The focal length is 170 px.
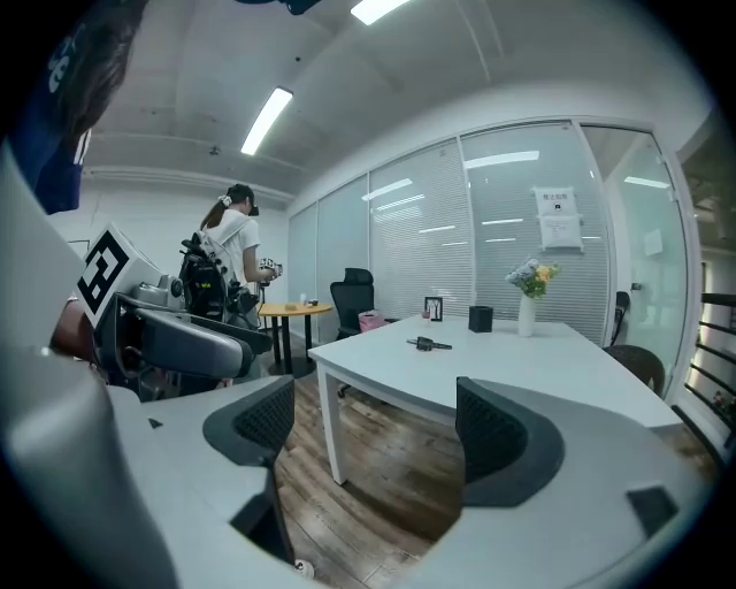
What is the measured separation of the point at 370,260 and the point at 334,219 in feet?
3.101

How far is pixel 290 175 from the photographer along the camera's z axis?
3.095m

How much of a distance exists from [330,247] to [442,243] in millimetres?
1551

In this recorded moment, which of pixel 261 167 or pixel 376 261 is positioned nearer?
pixel 376 261

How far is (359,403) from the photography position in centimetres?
130.7

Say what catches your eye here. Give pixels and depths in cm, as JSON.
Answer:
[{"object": "clip", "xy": [428, 342], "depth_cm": 57.5}]

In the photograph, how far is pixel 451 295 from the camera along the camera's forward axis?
54.62 inches

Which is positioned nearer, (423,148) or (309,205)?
(423,148)

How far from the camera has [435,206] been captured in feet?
4.678

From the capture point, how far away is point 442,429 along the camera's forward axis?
95.9 centimetres

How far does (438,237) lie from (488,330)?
97.0 cm

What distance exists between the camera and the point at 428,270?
151.1cm

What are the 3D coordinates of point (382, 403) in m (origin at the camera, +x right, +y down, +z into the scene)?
(0.109, 0.914, 1.306)

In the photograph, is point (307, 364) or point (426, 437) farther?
point (307, 364)

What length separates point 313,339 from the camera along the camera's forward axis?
2.829m

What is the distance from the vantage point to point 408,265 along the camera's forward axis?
5.360 ft

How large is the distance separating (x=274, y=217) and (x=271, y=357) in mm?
2702

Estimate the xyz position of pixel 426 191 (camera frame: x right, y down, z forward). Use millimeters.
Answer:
(538, -970, 1467)
